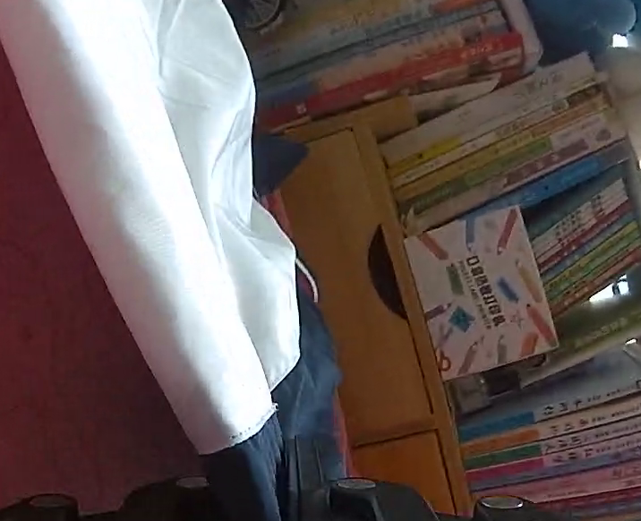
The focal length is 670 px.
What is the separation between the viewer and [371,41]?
0.54 metres

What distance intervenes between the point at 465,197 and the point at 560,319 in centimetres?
13.2

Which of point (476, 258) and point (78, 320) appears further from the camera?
point (476, 258)

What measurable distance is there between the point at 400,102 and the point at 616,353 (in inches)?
10.57

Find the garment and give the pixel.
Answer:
[123, 38]

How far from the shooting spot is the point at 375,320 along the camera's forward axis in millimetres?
499

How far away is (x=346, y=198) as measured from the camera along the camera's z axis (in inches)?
19.84

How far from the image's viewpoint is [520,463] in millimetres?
501

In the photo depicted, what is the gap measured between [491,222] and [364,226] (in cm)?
9.7

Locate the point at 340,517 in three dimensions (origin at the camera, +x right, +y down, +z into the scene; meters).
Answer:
(0.003, 0.038, 0.094)

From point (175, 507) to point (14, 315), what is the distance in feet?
0.44

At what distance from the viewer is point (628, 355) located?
0.51 m

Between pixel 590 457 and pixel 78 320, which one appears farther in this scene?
pixel 590 457

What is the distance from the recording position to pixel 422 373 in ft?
1.62

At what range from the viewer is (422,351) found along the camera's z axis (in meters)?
0.49

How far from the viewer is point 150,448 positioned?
246mm

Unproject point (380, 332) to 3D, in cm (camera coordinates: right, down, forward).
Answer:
(4.5, 5.4, 49.9)
